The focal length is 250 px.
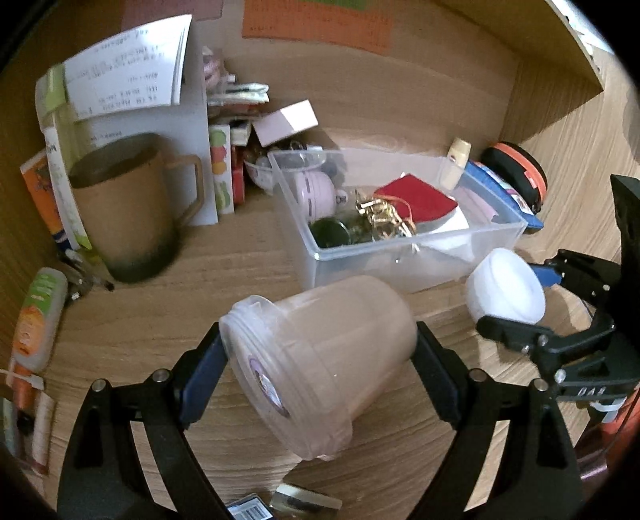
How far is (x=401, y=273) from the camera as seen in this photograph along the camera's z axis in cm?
18.5

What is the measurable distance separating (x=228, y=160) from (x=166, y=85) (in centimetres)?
11.4

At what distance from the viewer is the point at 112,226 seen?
0.138 metres

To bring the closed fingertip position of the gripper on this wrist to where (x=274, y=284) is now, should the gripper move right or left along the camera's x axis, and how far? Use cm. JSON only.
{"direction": "left", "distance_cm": 3.9}

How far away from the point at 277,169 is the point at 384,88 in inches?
9.71

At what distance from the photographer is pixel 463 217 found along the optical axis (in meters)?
0.227

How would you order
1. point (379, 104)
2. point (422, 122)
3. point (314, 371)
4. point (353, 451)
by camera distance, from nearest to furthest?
point (314, 371) < point (353, 451) < point (379, 104) < point (422, 122)

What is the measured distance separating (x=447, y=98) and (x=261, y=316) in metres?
0.460

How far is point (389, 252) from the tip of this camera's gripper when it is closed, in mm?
67

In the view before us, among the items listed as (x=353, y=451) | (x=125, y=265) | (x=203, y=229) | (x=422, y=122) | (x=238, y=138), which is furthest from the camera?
(x=422, y=122)

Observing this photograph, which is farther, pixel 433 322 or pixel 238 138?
pixel 238 138

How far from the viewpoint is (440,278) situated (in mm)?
221

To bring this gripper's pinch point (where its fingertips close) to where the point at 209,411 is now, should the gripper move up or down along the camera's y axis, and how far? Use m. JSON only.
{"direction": "down", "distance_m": 0.060}

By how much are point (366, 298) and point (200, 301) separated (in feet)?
0.491

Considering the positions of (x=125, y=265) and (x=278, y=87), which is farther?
(x=278, y=87)

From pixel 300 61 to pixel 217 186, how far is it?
8.11 inches

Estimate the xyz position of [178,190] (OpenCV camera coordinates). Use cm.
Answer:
(-13.7, -7.0, 20.5)

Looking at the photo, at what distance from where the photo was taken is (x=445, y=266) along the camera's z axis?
0.672 feet

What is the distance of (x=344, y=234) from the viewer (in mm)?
200

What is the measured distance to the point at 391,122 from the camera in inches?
13.53

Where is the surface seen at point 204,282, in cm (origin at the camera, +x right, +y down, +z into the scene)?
(-10.1, 1.7, 20.1)

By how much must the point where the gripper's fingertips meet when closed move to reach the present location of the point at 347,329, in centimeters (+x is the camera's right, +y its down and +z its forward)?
(1.0, -1.2, -4.7)

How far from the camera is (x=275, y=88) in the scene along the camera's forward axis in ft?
0.889

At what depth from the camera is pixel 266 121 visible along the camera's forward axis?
0.245 metres

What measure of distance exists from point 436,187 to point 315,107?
21.6 cm

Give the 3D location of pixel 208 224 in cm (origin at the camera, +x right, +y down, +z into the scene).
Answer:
(-12.6, -4.4, 25.9)

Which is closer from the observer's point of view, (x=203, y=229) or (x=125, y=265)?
(x=125, y=265)
